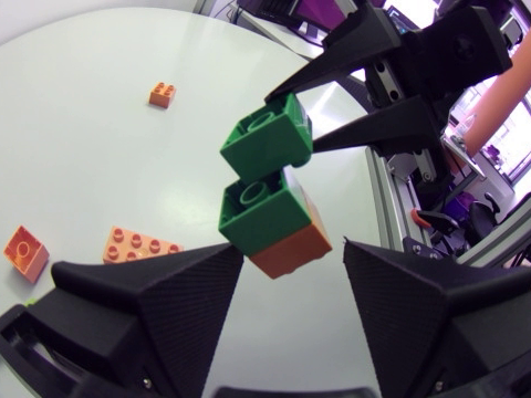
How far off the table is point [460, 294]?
7.1 inches
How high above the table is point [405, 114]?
7.2 inches
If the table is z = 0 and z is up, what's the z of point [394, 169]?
1.9 inches
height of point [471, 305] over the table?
7.1 inches
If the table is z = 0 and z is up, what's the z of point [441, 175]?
6.5 inches
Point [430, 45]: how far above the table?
8.9 inches
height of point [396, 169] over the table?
1.9 inches
